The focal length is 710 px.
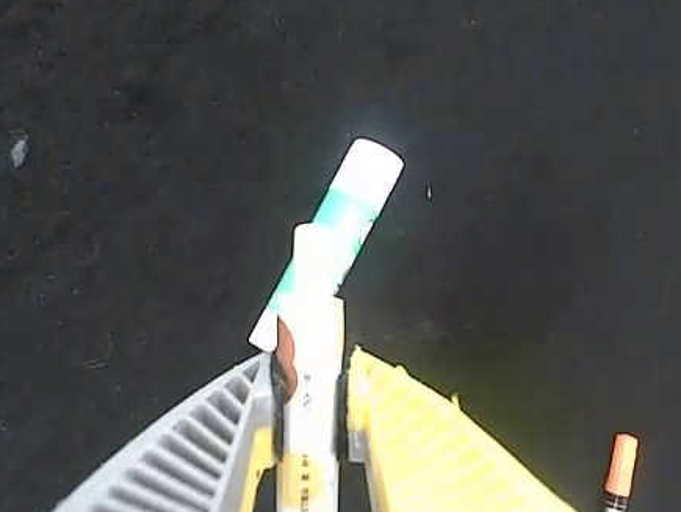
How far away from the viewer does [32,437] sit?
23.1 cm

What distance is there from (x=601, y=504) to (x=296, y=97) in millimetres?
220

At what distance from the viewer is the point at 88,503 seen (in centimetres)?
9.1

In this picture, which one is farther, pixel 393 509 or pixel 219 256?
pixel 219 256

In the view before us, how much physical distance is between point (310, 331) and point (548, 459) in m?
0.206

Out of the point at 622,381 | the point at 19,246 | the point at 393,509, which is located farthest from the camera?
the point at 622,381

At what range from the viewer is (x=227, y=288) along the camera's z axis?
0.818ft

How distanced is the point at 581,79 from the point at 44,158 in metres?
0.210

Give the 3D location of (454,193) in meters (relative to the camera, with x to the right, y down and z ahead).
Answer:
(0.045, -0.025, 0.278)

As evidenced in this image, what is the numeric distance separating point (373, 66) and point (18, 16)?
0.388 feet

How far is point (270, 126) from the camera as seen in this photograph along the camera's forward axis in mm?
251

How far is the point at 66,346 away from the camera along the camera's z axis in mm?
233

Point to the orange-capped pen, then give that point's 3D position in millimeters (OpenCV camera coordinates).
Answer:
(619, 465), at (124, 93, 315)

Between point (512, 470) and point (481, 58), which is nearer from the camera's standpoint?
point (512, 470)

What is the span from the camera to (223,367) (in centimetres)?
25.1

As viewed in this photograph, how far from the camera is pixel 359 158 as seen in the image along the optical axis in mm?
255

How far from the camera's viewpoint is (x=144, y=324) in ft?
0.790

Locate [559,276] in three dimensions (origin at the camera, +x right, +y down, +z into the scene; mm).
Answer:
(93, 9, 298)
